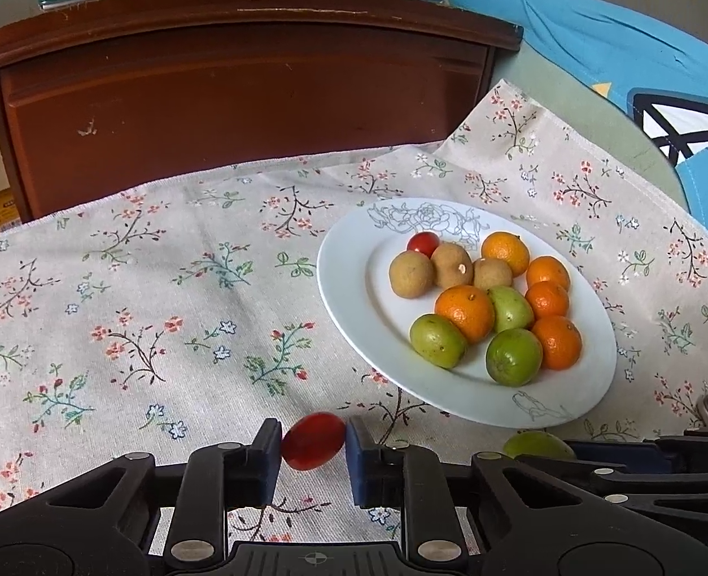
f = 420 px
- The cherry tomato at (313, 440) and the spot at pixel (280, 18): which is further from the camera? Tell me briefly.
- The spot at pixel (280, 18), I'd say.
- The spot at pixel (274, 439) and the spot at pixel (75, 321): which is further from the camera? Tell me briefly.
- The spot at pixel (75, 321), I'd say.
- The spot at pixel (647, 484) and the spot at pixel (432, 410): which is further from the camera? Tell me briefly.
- The spot at pixel (432, 410), I'd say.
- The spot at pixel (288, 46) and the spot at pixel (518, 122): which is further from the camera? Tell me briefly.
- The spot at pixel (518, 122), I'd say.
